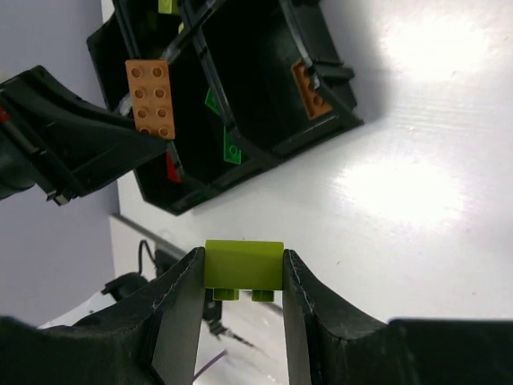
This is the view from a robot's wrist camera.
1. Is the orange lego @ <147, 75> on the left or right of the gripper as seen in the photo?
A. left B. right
A.
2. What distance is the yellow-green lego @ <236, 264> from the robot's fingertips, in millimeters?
11 millimeters
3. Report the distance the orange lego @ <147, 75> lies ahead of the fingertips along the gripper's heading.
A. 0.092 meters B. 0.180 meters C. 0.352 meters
B.
